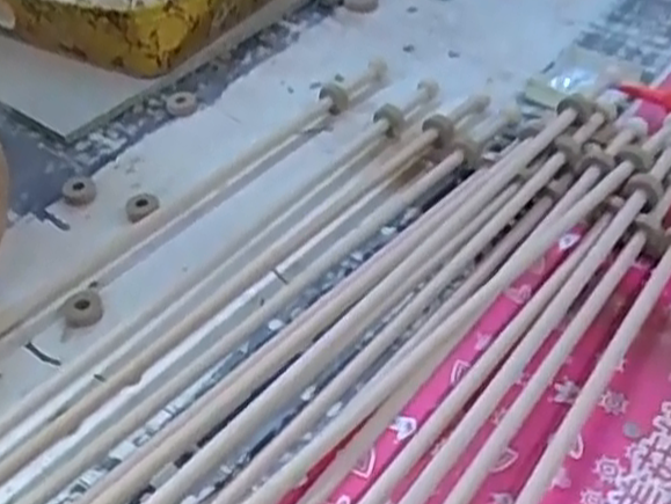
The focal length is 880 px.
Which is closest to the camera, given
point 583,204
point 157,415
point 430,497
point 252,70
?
point 430,497

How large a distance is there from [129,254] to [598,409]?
33.2 centimetres

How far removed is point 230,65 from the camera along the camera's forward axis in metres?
0.829

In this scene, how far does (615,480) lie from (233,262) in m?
0.290

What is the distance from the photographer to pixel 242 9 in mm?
860

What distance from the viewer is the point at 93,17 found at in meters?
0.758

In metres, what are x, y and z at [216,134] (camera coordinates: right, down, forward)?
(-0.100, -0.098, 0.730)

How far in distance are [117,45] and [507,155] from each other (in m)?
0.359

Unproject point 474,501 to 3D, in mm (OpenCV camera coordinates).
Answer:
(74, 133, 476)

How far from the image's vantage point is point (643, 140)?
0.654m

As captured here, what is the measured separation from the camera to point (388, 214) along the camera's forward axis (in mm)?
646

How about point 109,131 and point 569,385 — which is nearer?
point 569,385

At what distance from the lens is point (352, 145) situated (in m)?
0.718

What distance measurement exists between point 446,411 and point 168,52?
17.34 inches

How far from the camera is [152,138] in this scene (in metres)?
0.726

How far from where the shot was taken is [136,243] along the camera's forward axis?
25.07 inches

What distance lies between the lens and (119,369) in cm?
55.1

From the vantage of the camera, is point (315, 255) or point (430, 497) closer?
point (430, 497)

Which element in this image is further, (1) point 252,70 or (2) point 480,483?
(1) point 252,70

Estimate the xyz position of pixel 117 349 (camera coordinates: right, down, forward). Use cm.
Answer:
(-14.0, 6.2, 56.6)

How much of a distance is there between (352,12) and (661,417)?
539mm

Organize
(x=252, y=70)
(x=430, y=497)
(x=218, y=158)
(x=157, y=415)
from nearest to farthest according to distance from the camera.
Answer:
(x=430, y=497), (x=157, y=415), (x=218, y=158), (x=252, y=70)

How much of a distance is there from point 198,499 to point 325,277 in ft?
0.586
